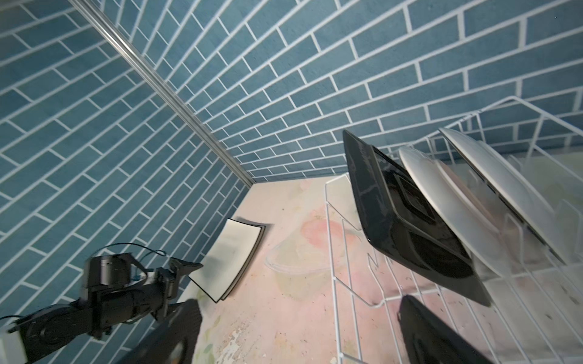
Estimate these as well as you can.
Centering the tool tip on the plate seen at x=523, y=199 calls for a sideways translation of 0.222 metres right.
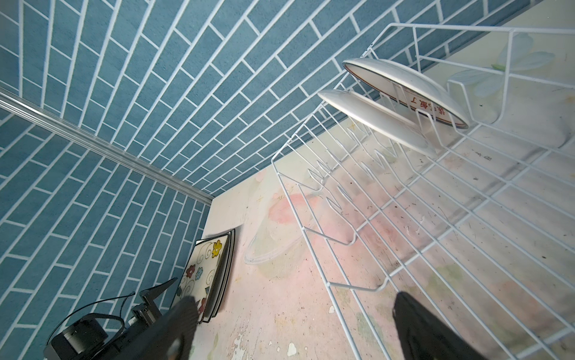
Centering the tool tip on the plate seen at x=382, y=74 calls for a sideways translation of 0.108 metres right.
